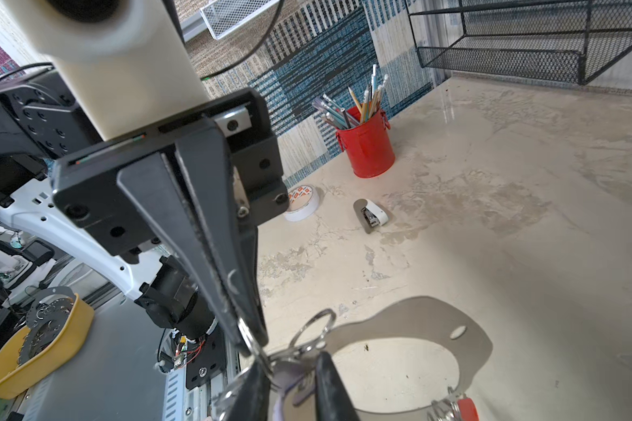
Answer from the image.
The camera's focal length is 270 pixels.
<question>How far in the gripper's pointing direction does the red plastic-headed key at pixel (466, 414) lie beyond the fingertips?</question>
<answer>about 0.088 m</answer>
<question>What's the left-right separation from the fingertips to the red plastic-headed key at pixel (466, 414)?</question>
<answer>right 0.162 m</answer>
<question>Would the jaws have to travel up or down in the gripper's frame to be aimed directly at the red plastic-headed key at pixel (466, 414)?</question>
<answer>down</answer>
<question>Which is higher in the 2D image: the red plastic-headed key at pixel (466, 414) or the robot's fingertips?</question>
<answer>the robot's fingertips</answer>
